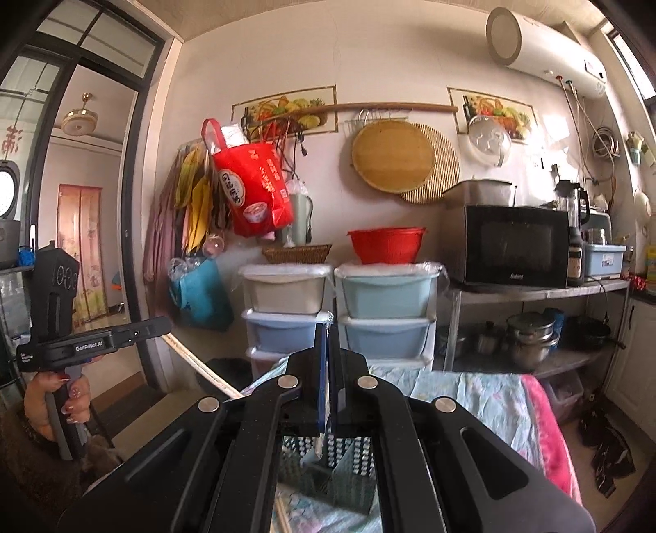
Please report the distance between the lens and point (395, 192). Use mm. about 1020 millimeters
Am I right that point (194, 279) is closer to the camera than point (486, 182), or not? True or false? false
distance from point (131, 223) to point (486, 182) in mm? about 1807 millimeters
Which is further off, point (247, 222) or point (131, 223)? point (131, 223)
Please tell me whether point (246, 380) or point (168, 388) is farther from the camera. point (168, 388)
distance from point (246, 380) to point (168, 388) in mm? about 782 millimeters
I want to know how far point (395, 192) is from point (194, 279). Use mm. about 962 millimeters
